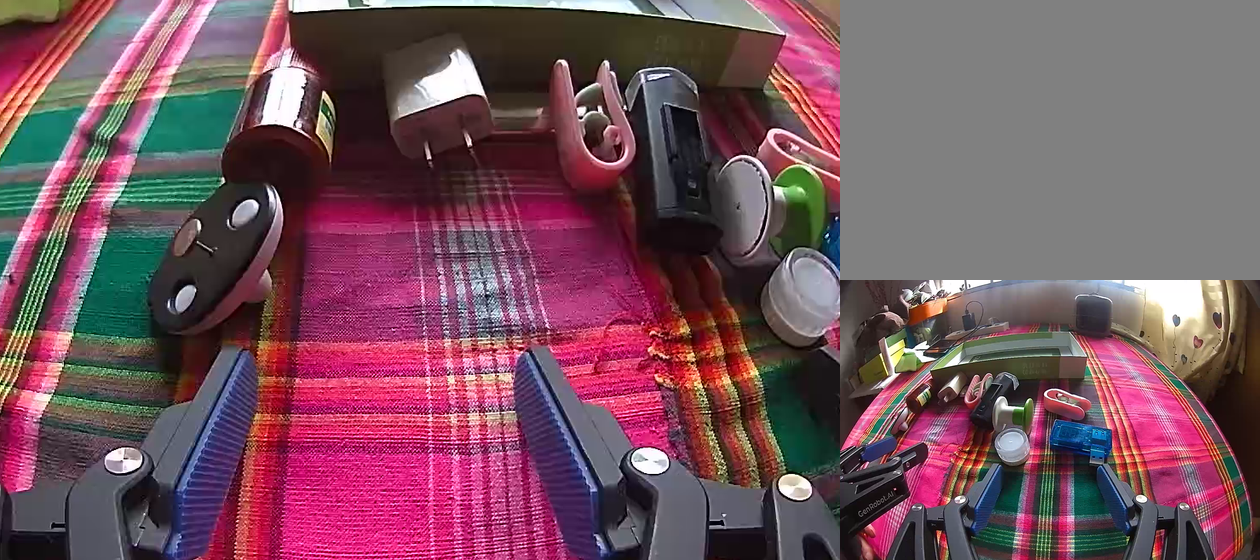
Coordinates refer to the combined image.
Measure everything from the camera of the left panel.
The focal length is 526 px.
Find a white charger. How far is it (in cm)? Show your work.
Location: (442, 100)
Endpoints: (388, 114), (479, 80)
Size in the image = sqrt((479 - 388)**2 + (114 - 80)**2) = 97 px
Real size ~ 3.2 cm
Depth = focal length * real size / size in the image = 526 * 3.2 / 97 = 17.4 cm
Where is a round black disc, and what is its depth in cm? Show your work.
Location: (216, 262)
Endpoints: (180, 336), (267, 182)
Size in the image = sqrt((267 - 180)**2 + (336 - 182)**2) = 177 px
Real size ~ 4.4 cm
Depth = focal length * real size / size in the image = 526 * 4.4 / 177 = 13.1 cm
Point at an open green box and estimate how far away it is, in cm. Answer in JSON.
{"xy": [523, 40], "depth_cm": 19.1}
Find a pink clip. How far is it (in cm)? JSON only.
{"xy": [591, 129], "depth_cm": 16.3}
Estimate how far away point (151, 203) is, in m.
0.163
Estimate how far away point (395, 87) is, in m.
0.175
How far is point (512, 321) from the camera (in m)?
0.134
